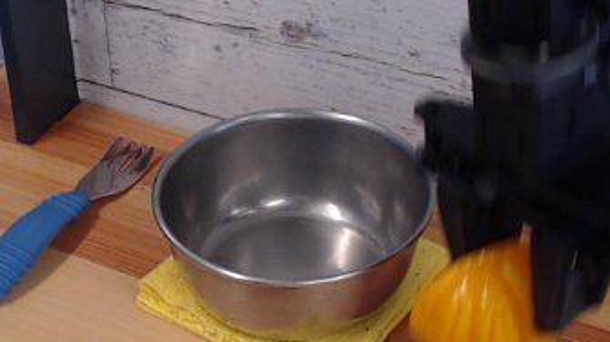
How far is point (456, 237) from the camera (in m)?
0.404
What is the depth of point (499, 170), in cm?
36.3
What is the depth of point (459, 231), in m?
0.400
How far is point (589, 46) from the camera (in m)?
0.324
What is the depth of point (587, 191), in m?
0.348
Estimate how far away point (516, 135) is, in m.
0.347
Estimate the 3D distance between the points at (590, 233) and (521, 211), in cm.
3.0
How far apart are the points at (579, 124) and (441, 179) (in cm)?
5.6
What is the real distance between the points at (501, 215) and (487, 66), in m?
0.075
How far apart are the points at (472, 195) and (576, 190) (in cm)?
4.6
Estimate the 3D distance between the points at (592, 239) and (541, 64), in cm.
6.5
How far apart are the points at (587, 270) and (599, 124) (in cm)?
4.7
